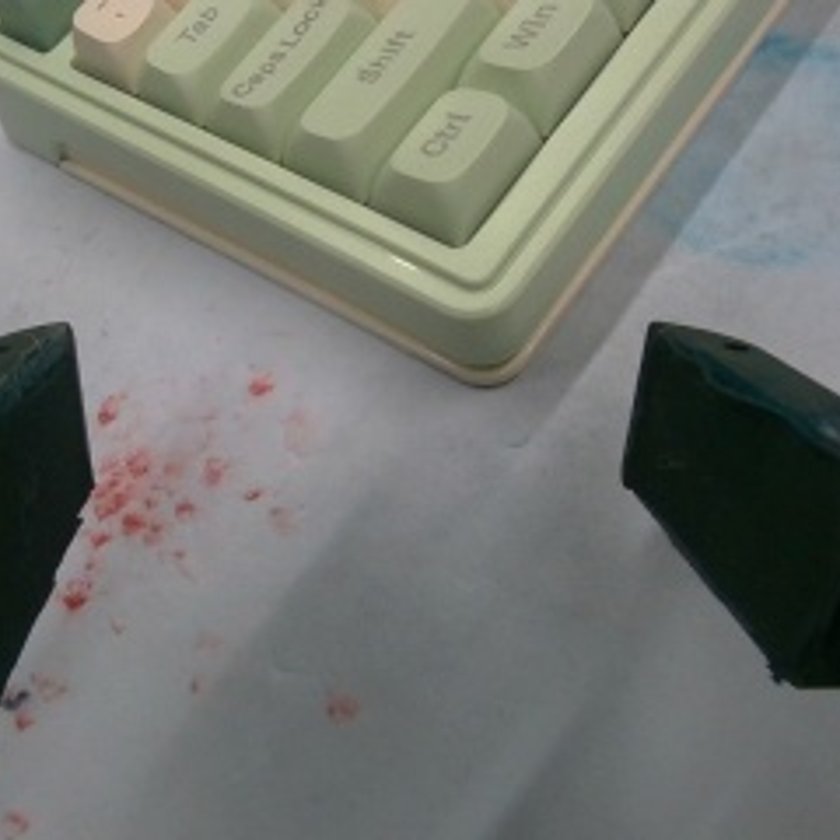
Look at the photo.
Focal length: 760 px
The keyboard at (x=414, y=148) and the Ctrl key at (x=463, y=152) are 0.8 centimetres apart.
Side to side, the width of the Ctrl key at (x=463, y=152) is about 2.2 centimetres.
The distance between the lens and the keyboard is 11.5 centimetres.
